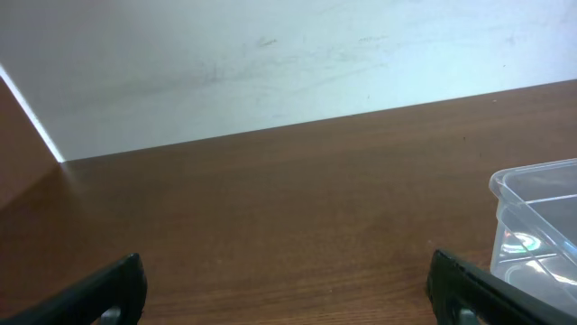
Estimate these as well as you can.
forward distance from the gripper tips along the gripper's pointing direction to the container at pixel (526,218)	8.1 centimeters.
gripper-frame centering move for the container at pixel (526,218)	15.3 centimeters to the right, 4.1 centimeters down.
